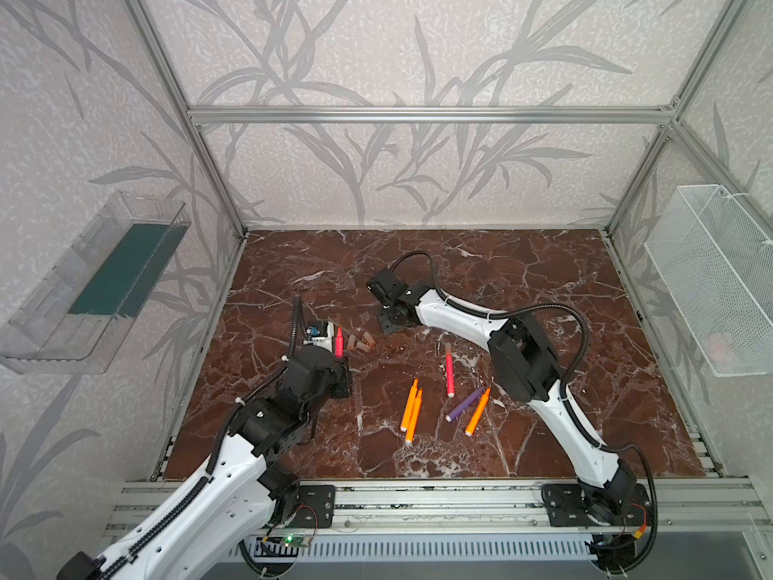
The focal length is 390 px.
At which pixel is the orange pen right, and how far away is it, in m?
(474, 422), 0.849 m
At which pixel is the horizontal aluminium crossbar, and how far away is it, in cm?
(637, 115), 96.8 cm
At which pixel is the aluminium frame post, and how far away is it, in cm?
(148, 26), 80.0 cm
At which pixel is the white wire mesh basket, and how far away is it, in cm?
(761, 320), 61.4 cm
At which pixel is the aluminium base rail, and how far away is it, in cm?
(309, 508), 74.5 cm
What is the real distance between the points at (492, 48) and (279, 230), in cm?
79.3
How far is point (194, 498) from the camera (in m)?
0.47
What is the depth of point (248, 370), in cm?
93.7
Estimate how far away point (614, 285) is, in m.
1.10
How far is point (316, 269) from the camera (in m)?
1.14
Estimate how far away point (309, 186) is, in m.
1.16
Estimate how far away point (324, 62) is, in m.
0.89
